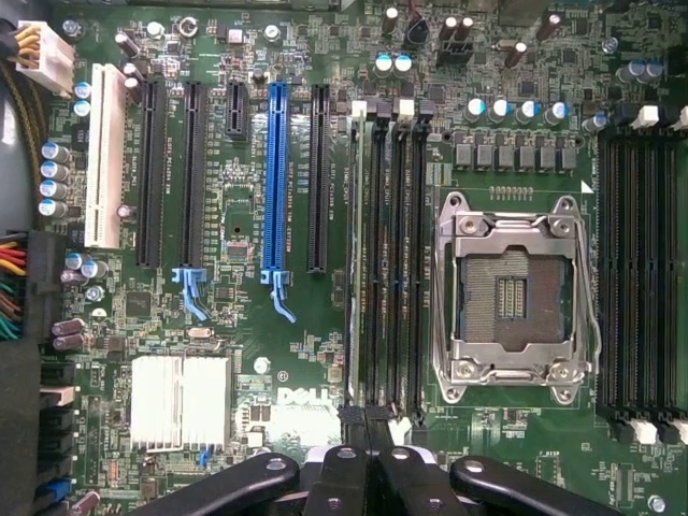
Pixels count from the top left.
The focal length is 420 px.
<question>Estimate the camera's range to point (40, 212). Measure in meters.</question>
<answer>Measured from the camera, point (40, 212) is 0.206 m away.</answer>
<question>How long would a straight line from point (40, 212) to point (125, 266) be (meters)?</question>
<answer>From point (40, 212) to point (125, 266) it is 0.049 m.</answer>
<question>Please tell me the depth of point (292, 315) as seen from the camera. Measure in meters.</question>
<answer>Relative to the camera, point (292, 315) sits at a depth of 0.200 m.</answer>
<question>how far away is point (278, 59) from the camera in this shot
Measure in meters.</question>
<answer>The distance between the lens and point (278, 59) is 0.211 m.</answer>
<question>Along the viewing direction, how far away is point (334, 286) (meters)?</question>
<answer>From the look of it, point (334, 286) is 0.208 m from the camera.</answer>
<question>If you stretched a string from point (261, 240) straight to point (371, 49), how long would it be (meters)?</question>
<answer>Straight-line distance, point (261, 240) to point (371, 49): 0.110 m.</answer>
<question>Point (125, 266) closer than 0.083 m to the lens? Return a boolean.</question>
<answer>False</answer>
